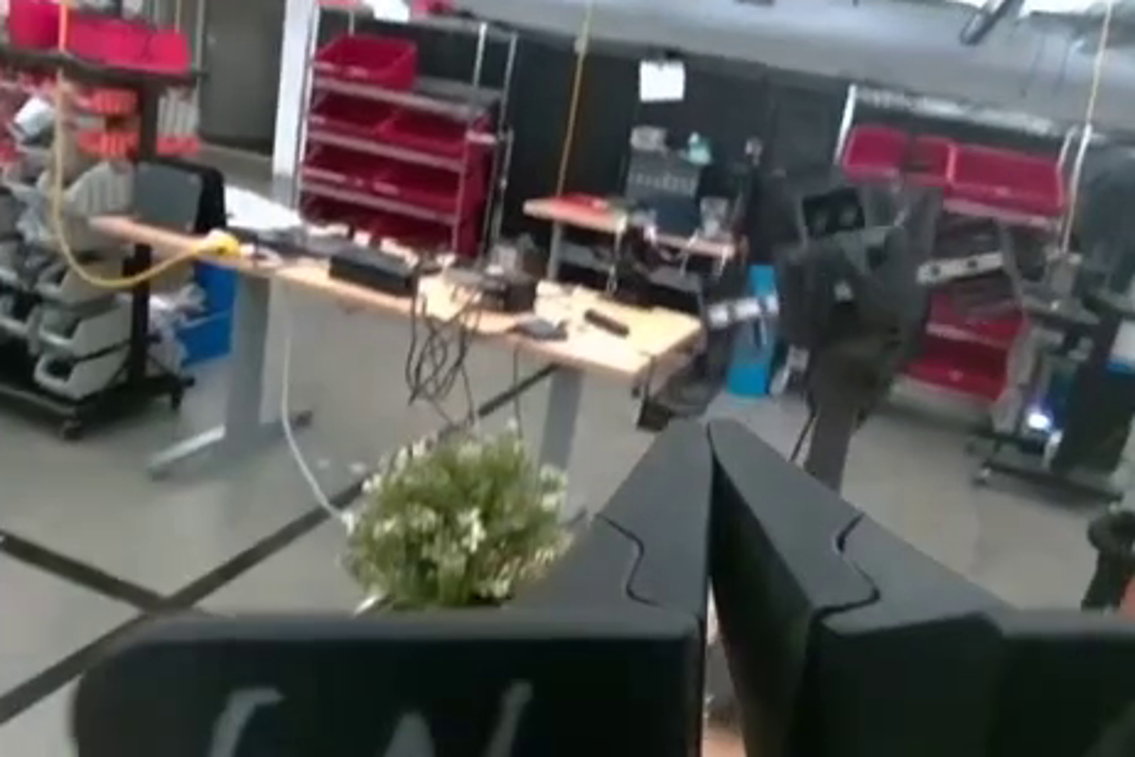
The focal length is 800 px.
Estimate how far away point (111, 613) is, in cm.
188.5
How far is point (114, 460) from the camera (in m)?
2.542
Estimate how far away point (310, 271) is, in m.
2.342
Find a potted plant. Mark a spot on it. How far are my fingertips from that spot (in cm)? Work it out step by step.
Where the fingertips would meet: at (709, 461), depth ≈ 11.0 cm
Potted plant: at (458, 514), depth ≈ 65.4 cm
Forward = object depth - fingertip depth = 65.4 - 11.0 = 54.4 cm
Right of the fingertips ≈ -15.6 cm
Down from the fingertips ≈ 14.0 cm
Straight-line distance = √(forward² + right² + down²) = √(54.4² + (-15.6)² + 14.0²) = 58.3 cm
